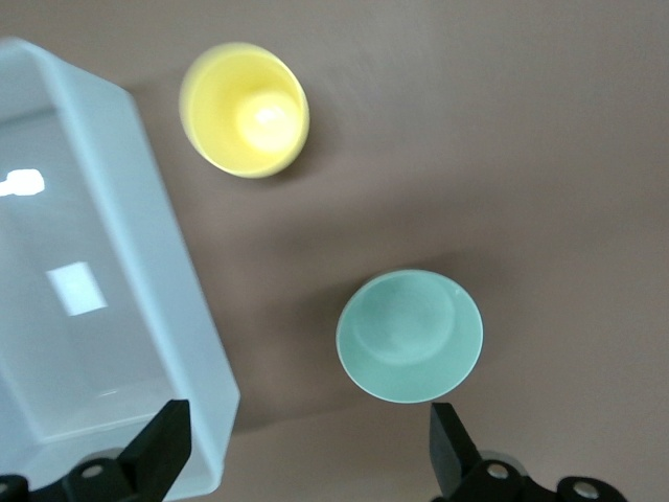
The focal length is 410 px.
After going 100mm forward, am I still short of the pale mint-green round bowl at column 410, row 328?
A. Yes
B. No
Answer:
A
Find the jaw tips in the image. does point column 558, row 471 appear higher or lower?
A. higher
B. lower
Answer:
B
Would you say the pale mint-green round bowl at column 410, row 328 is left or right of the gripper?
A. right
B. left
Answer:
A
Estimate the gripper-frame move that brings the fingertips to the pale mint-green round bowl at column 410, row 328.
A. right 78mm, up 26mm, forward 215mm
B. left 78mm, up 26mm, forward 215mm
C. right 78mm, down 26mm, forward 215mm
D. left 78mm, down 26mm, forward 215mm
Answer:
C
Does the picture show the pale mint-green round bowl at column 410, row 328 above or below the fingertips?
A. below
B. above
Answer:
B
